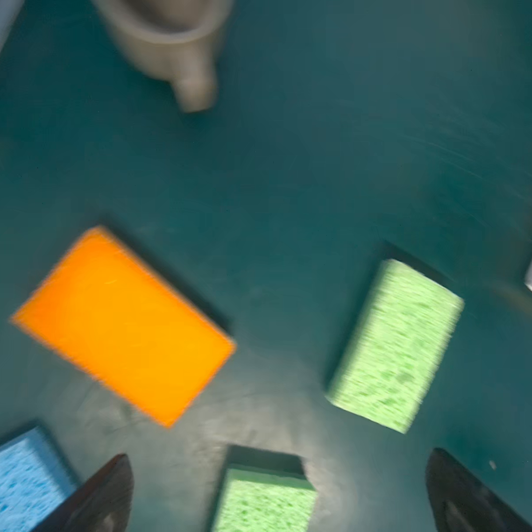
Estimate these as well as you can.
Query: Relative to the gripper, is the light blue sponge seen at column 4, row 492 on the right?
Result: no
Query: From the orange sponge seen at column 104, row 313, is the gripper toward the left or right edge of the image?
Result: right
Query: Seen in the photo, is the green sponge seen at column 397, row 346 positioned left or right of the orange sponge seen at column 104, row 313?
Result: right
